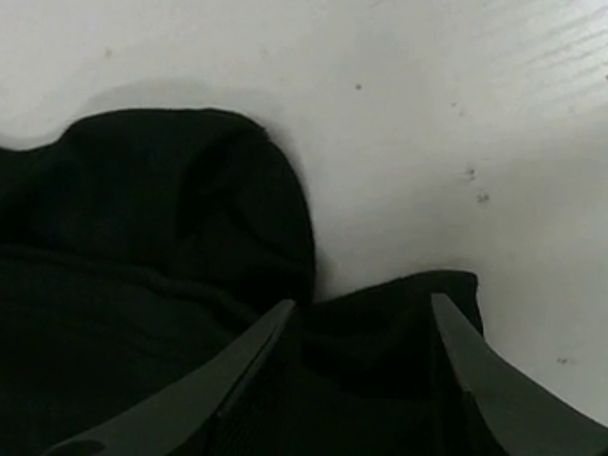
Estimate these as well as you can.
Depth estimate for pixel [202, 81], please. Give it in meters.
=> 0.230 meters
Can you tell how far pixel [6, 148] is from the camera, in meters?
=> 0.277 meters
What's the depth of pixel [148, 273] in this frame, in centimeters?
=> 23.6 centimeters
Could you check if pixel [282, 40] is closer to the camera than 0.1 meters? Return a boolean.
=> False
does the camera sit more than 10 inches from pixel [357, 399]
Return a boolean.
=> False
